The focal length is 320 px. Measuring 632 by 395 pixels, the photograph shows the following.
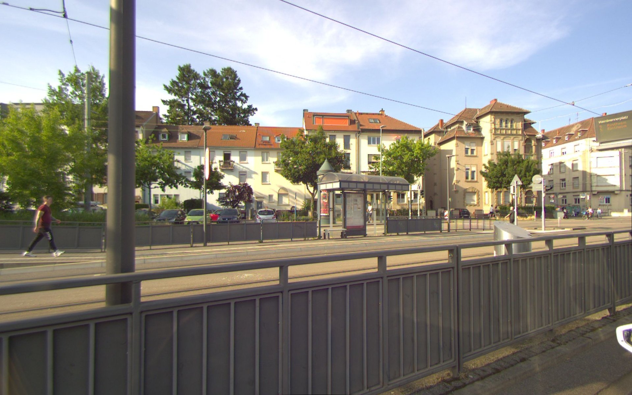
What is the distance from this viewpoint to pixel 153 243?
11928mm

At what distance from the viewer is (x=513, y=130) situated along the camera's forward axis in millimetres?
50350

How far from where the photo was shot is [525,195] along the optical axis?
52.7 m

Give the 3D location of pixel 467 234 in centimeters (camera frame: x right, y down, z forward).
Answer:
(774, 170, 1678)

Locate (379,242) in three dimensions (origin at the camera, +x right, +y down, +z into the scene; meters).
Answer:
(2.58, 1.73, 13.60)

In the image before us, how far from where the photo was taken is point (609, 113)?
767 centimetres

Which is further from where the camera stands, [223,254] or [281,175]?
[281,175]

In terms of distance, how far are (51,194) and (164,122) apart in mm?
44187

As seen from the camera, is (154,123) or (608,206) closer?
(154,123)

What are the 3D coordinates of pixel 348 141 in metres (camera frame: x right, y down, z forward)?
(4.53, -8.55, 49.64)

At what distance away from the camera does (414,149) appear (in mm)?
37539

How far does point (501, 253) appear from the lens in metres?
3.82

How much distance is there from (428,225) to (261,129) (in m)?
37.6

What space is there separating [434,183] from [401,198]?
36.4 ft

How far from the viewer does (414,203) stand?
48.5m

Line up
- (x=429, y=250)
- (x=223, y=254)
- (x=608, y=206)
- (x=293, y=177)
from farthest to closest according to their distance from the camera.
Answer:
1. (x=608, y=206)
2. (x=293, y=177)
3. (x=429, y=250)
4. (x=223, y=254)

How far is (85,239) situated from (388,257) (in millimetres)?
10041

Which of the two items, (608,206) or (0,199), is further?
(608,206)

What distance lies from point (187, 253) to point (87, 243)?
3.99 meters

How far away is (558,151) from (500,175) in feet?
126

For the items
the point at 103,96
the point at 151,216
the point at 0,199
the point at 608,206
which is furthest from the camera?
the point at 608,206

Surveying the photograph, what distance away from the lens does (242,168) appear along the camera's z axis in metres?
47.9

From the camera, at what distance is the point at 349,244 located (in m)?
12.9
